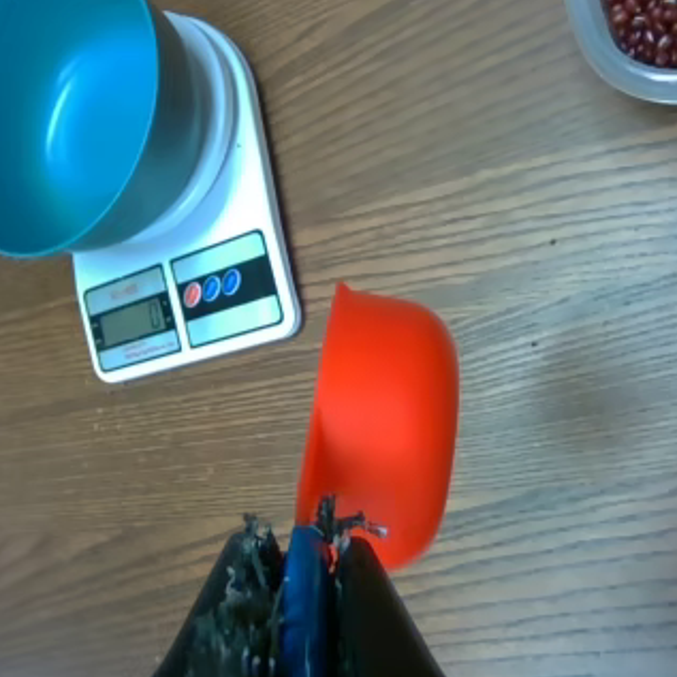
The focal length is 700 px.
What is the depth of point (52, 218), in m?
0.426
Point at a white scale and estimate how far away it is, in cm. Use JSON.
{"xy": [186, 291], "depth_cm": 41.7}
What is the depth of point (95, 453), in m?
0.469
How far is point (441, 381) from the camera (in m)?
0.139
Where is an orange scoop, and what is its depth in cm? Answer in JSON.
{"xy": [385, 404], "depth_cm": 13.3}
